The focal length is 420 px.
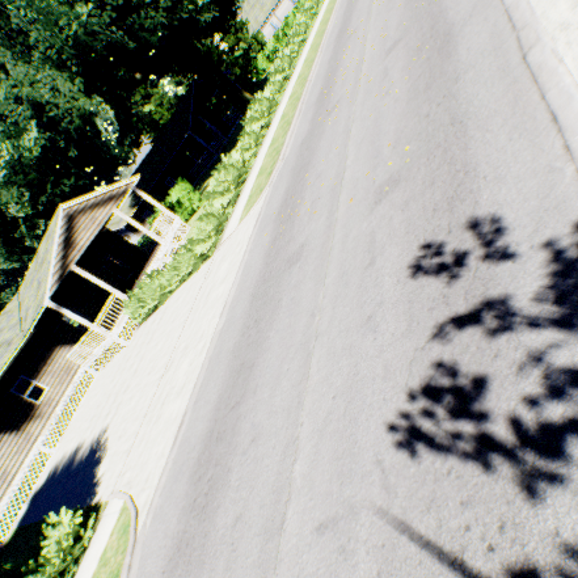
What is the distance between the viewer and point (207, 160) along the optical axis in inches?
1879

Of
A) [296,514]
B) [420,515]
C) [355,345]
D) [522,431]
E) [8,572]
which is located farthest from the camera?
[8,572]

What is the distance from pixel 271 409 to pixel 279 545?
2.28 metres

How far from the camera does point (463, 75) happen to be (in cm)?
851

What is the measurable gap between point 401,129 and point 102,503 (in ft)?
40.7

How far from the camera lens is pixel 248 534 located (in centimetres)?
576

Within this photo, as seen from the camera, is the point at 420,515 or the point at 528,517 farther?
the point at 420,515

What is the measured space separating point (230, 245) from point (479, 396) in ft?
42.9

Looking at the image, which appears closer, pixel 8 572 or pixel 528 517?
pixel 528 517

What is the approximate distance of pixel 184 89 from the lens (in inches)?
2266

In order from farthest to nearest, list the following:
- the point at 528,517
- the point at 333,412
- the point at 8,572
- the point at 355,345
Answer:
the point at 8,572 > the point at 355,345 > the point at 333,412 > the point at 528,517

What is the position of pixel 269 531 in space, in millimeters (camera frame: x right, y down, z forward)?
(-262, 3220, 5453)

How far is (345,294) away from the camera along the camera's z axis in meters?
7.37

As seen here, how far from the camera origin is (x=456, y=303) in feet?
16.8

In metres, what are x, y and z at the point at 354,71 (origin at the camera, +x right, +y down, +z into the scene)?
(2.47, -8.20, 16.17)

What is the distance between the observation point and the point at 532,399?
374cm

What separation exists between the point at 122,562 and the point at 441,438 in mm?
7396

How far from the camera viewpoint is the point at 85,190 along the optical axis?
49.5 meters

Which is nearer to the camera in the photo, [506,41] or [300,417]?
[300,417]

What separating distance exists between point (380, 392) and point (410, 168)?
185 inches

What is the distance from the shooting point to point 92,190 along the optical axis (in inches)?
2029

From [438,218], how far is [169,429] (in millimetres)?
8061

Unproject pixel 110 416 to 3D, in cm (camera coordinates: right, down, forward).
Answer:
(-717, 513, 1661)
